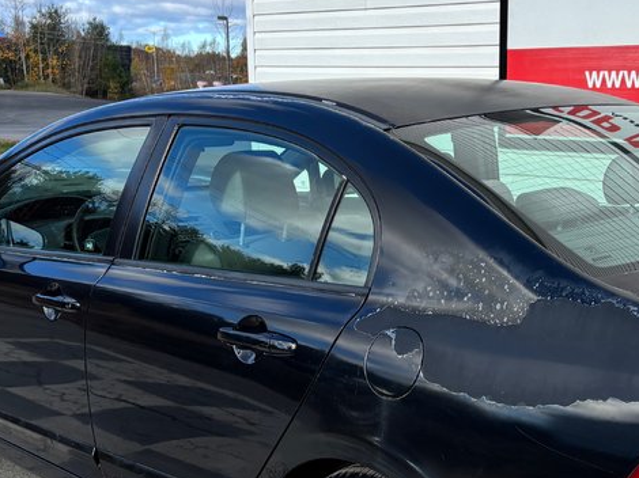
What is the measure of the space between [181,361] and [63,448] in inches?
33.4

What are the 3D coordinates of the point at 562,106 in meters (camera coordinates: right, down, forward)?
(0.73, -0.40, 3.09)

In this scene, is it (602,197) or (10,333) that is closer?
(602,197)

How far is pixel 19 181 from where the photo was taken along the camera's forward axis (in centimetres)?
398

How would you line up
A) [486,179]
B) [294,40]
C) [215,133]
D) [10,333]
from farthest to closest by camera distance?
[294,40]
[10,333]
[215,133]
[486,179]

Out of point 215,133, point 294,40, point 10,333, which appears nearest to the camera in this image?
point 215,133

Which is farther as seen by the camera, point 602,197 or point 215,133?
point 215,133

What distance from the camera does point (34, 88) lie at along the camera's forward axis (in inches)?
2905

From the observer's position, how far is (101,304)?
10.6 feet

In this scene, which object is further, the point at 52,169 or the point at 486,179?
the point at 52,169

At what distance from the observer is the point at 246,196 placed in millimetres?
2954

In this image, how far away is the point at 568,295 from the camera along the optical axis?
6.89 ft

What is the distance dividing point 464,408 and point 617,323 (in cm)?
37

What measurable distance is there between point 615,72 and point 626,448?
16.5 feet

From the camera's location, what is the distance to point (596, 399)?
1933 mm

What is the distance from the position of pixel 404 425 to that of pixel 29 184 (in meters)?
2.18

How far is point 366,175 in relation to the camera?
258cm

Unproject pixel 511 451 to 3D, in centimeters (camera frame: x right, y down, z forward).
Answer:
(38, 43, 203)

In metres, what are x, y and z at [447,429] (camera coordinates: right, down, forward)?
(0.27, 0.40, 2.14)

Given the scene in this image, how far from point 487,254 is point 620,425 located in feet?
1.76

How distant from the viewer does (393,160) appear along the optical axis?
2557 millimetres

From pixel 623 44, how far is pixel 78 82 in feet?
241

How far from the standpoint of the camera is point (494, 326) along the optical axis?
2.16m
